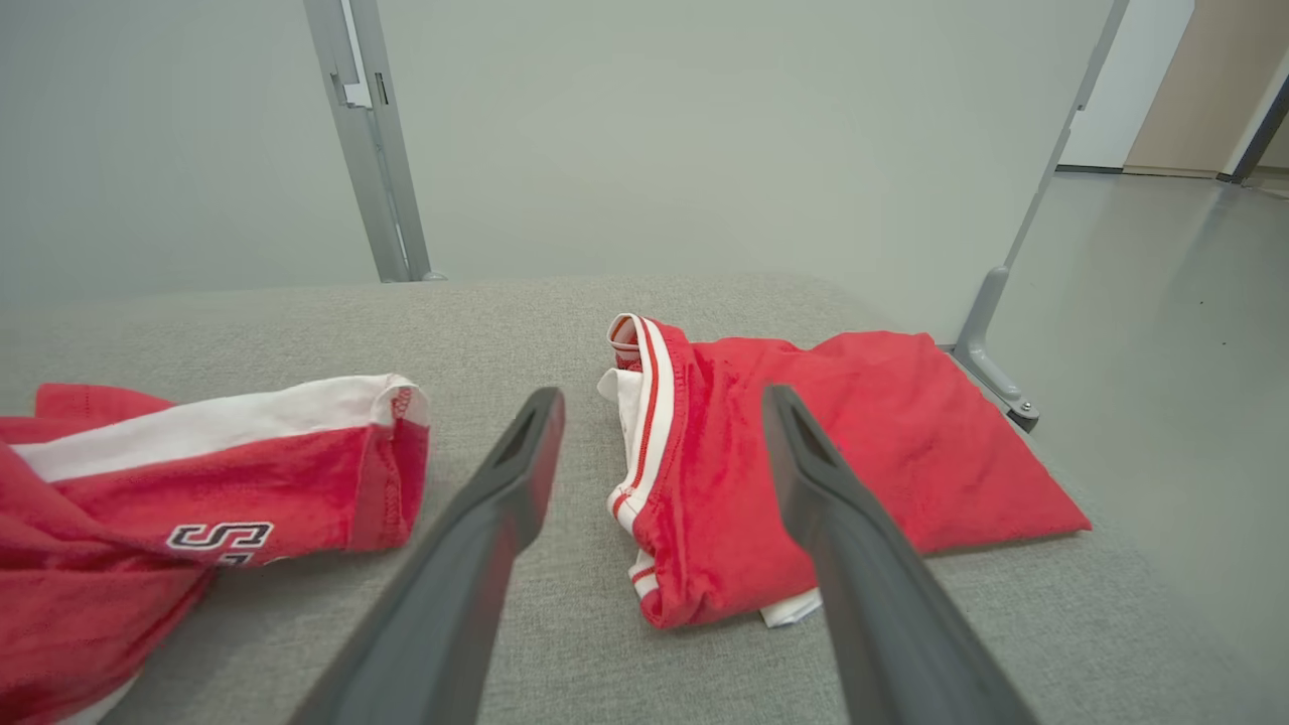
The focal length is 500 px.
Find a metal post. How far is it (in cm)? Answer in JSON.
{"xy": [369, 141], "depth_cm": 62.4}
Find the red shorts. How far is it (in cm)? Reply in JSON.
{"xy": [202, 503], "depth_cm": 16.7}
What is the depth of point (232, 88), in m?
0.567
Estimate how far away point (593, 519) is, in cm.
22.2
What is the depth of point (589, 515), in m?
0.224
